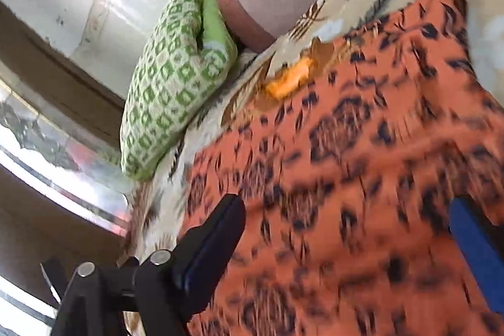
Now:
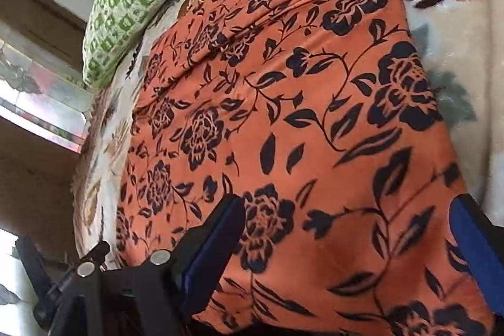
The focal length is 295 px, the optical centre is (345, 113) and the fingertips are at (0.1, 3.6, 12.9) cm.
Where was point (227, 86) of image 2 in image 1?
[295, 264]
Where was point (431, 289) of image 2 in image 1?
out of view
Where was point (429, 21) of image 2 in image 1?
out of view
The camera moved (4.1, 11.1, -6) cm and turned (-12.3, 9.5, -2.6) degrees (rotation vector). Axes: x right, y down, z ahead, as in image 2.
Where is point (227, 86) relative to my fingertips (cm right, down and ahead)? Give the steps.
Same point in image 1: (295, 264)
Lens distortion: too large to triangulate
Depth ≈ 31.6 cm
Right of the camera ≈ -13.4 cm
Down from the camera ≈ -3.0 cm
From the fingertips = (right, down, depth) − fingertips = (-13.4, -3.0, 31.6) − (0.1, 3.6, 12.9) = (-13.5, -6.6, 18.7) cm
Between the fingers? no
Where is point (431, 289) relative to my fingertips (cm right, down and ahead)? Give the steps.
Same point in image 1: out of view, so can't triangulate
Depth ≈ 14.2 cm
Right of the camera ≈ 5.0 cm
Down from the camera ≈ 10.1 cm
From the fingertips = (right, down, depth) − fingertips = (5.0, 10.1, 14.2) − (0.1, 3.6, 12.9) = (4.9, 6.5, 1.3) cm
Between the fingers? no
